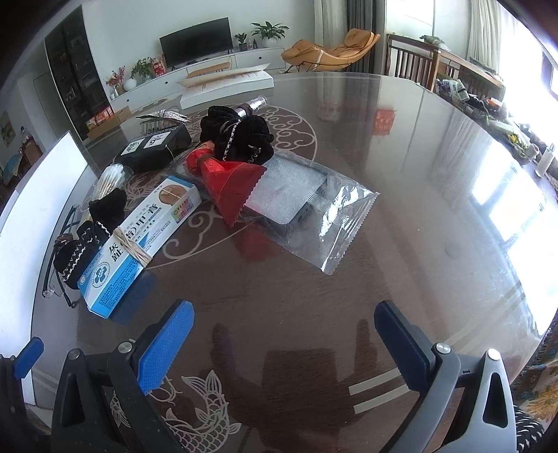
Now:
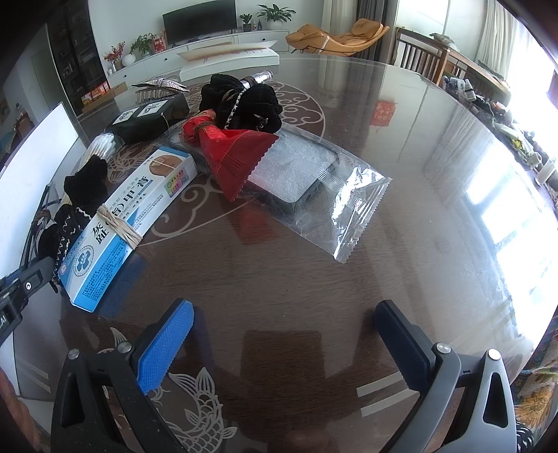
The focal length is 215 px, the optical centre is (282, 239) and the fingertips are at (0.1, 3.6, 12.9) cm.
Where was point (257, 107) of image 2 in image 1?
[251, 138]
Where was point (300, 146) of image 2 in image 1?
[292, 171]
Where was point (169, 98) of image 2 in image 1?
[171, 130]
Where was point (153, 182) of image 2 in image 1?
[161, 209]
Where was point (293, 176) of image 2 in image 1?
[286, 199]
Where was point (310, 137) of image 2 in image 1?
[302, 161]
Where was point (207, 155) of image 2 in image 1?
[208, 186]
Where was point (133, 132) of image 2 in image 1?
[141, 163]
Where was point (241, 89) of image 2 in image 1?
[236, 120]
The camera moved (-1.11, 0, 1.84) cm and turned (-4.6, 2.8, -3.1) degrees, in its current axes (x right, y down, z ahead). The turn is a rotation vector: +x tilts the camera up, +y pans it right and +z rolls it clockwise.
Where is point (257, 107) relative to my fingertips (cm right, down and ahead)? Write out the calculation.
Match in image 1: (251, 138)
Lens distortion: large, but it mostly cancels out here
Corrected for the turn = (251, 138) rotated by (4.6, -2.8, 3.1) degrees = (245, 113)
Shift in x = 245 - 257 = -12 px
Pixels from centre = 245 - 282 = -37 px
Depth = (focal length * move right - pixels from centre * move ahead) / shift = (215 * (-1.11) - (-37) * 1.84) / (-12) = (-238.65 - (-68.08)) / (-12) = -170.57 / (-12) = 14.2 cm
Right of the camera ~ -1.9 cm
Down from the camera ~ -10.2 cm
From the fingertips = (right, down, depth) - fingertips = (-1.9, -10.2, 14.2) - (0.1, 3.6, 12.9) = (-2.0, -13.8, 1.3) cm
Would closing now pinch that exact spot? no
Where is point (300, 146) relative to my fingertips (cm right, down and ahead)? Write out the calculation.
Match in image 1: (292, 171)
Lens distortion: small
Corrected for the turn = (292, 171) rotated by (4.6, -2.8, 3.1) degrees = (286, 152)
Shift in x = 286 - 300 = -14 px
Pixels from centre = 286 - 282 = 4 px
Depth = (focal length * move right - pixels from centre * move ahead) / shift = (215 * (-1.11) - 4 * 1.84) / (-14) = (-238.65 - 7.36) / (-14) = -246.01 / (-14) = 17.6 cm
Right of the camera ~ 1.6 cm
Down from the camera ~ -8.1 cm
From the fingertips = (right, down, depth) - fingertips = (1.6, -8.1, 17.6) - (0.1, 3.6, 12.9) = (1.5, -11.7, 4.7) cm
Would closing now pinch that exact spot? no
